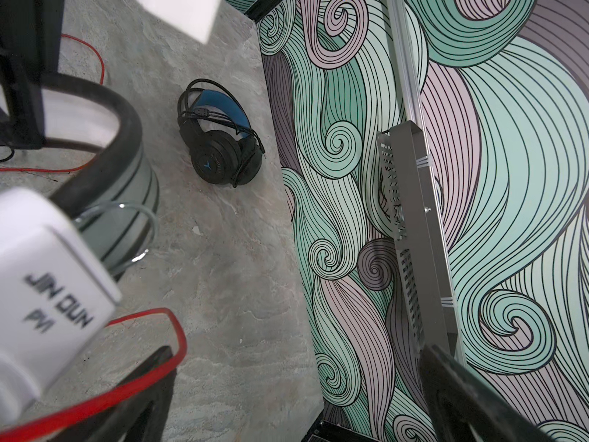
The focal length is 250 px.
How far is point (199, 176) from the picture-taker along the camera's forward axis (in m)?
0.53

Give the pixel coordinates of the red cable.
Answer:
[143,316]

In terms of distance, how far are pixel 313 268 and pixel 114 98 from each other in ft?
2.25

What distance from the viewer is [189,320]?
473 mm

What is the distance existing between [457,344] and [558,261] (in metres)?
0.23

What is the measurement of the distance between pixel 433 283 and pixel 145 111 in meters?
0.59

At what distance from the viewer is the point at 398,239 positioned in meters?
0.45

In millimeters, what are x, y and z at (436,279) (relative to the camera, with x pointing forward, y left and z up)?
(418, -240, -92)

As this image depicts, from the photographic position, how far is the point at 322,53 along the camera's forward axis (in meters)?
0.67

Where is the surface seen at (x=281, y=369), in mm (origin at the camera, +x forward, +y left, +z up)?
(642, 33, -355)

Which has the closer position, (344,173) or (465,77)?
(465,77)

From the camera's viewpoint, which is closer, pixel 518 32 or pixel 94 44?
pixel 94 44

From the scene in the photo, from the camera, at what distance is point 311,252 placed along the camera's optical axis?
0.76 metres

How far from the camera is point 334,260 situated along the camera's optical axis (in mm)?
712

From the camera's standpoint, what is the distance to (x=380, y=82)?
0.59 m

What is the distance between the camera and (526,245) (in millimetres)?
462

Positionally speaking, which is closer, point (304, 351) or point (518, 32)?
point (518, 32)

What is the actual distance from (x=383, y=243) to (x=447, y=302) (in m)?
0.18
